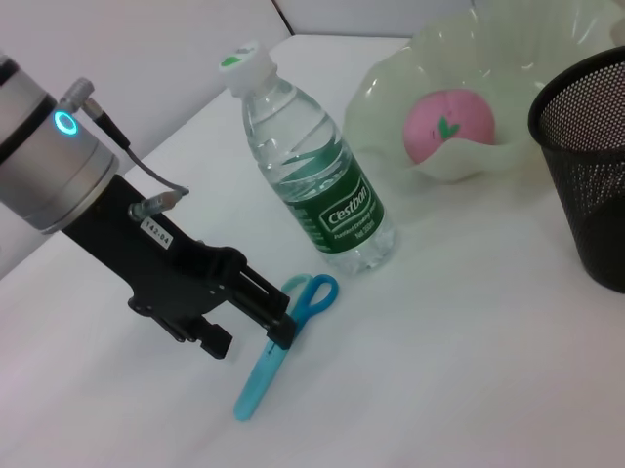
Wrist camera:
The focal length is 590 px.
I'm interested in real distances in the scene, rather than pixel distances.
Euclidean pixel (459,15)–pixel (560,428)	379 millimeters.
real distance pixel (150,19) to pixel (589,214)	687 millimeters.
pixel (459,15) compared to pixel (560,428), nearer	Pixel (560,428).
